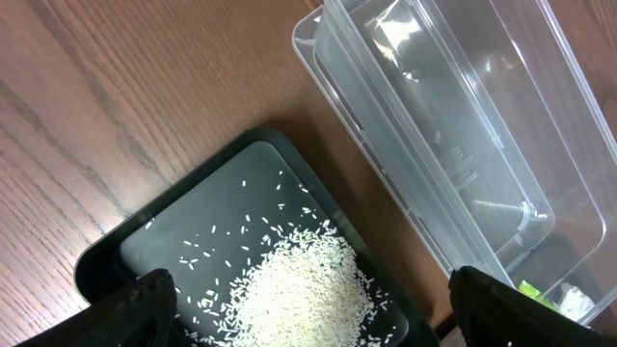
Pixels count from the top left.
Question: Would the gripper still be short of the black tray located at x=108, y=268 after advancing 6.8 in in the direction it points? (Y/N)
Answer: N

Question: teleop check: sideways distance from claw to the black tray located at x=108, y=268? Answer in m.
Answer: Measured sideways from the fingers, the position of the black tray located at x=108, y=268 is 0.171 m left.

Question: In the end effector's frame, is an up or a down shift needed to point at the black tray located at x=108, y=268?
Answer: For pointing at the black tray located at x=108, y=268, the required vertical shift in the gripper frame is down.

